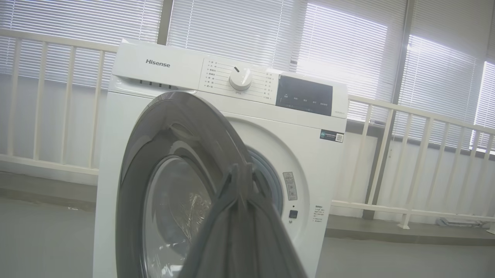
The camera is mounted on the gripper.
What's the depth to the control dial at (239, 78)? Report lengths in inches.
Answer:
17.7
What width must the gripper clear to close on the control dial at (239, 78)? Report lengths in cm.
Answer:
5.2
